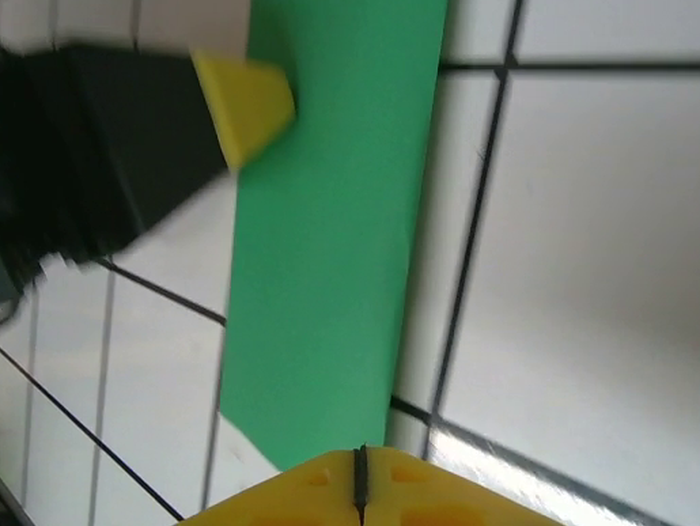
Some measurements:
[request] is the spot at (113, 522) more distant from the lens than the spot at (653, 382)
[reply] yes
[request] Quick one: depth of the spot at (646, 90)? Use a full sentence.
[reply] From the viewpoint of this photo, the spot at (646, 90) is 121 mm away.
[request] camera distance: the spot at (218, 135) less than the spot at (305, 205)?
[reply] yes
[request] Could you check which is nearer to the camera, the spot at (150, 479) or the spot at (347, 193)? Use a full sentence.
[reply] Of the two, the spot at (150, 479) and the spot at (347, 193), the one nearest the camera is the spot at (347, 193).
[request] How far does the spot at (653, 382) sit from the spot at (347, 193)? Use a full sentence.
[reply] From the spot at (347, 193) to the spot at (653, 382) it is 102 mm.
